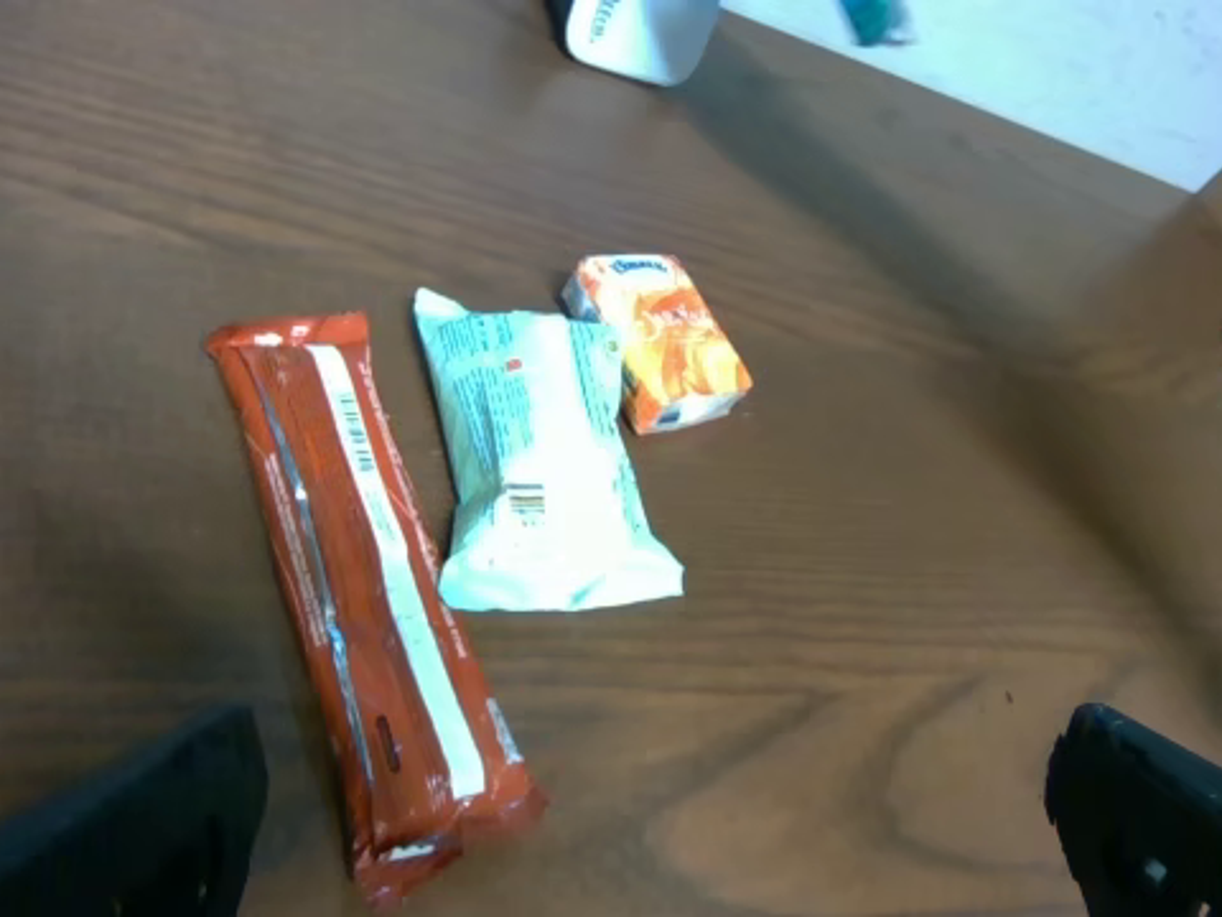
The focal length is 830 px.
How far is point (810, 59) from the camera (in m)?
0.652
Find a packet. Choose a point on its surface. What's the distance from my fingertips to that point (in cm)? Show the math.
Where the fingertips would meet: at (642, 752), depth ≈ 9.5 cm
Packet: at (558, 551), depth ≈ 24.9 cm
Forward = object depth - fingertip depth = 24.9 - 9.5 = 15.4 cm
Right of the fingertips ≈ -2.7 cm
Down from the fingertips ≈ -0.6 cm
Total distance = √(forward² + right² + down²) = √(15.4² + (-2.7)² + (-0.6)²) = 15.6 cm
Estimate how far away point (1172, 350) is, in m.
0.661
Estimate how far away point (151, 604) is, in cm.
21.7
